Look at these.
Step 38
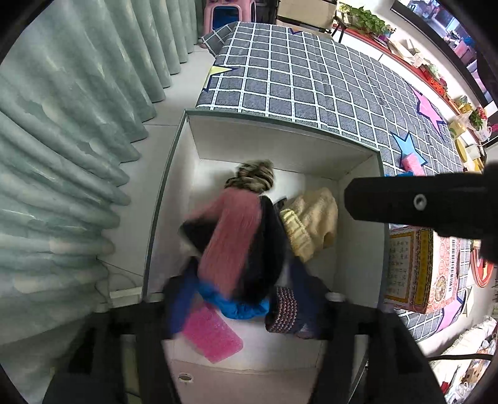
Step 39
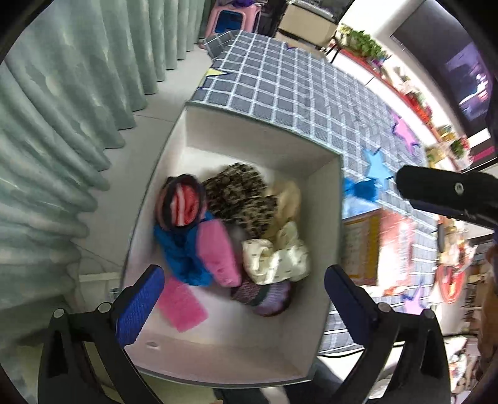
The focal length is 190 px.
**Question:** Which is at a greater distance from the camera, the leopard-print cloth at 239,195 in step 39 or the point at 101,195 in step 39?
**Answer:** The point at 101,195 in step 39

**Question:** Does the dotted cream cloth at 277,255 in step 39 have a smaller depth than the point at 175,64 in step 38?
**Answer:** Yep

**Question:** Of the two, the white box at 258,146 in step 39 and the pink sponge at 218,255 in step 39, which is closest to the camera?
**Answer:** The pink sponge

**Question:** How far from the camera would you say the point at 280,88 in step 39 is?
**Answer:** Approximately 34.0 cm

